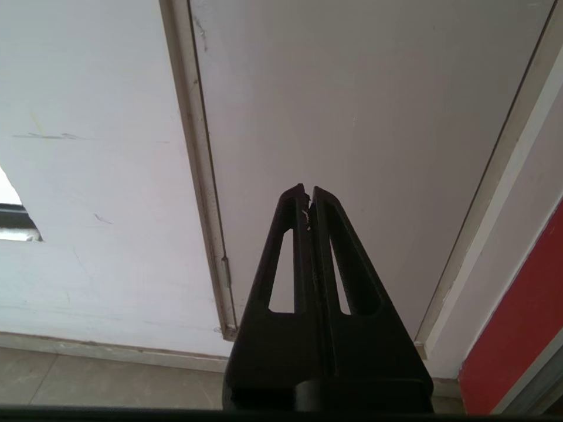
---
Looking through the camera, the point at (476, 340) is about 0.94 metres away.
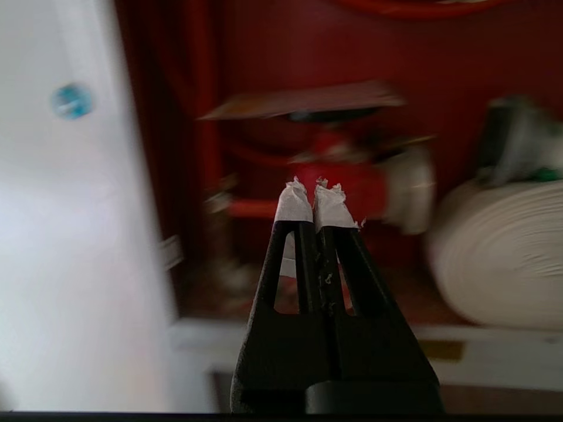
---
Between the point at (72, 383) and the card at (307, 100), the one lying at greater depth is the point at (72, 383).
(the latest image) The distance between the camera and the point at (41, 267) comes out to 0.76 metres.
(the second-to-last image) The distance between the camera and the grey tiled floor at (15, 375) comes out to 1.20 metres.
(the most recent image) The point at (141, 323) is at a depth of 0.79 metres.
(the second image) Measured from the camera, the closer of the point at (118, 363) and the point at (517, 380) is the point at (517, 380).
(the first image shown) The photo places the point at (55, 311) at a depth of 1.11 metres.
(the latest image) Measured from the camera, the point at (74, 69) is 0.59 metres away.
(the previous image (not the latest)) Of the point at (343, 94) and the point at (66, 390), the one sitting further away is the point at (66, 390).
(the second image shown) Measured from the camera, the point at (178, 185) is 0.49 metres away.
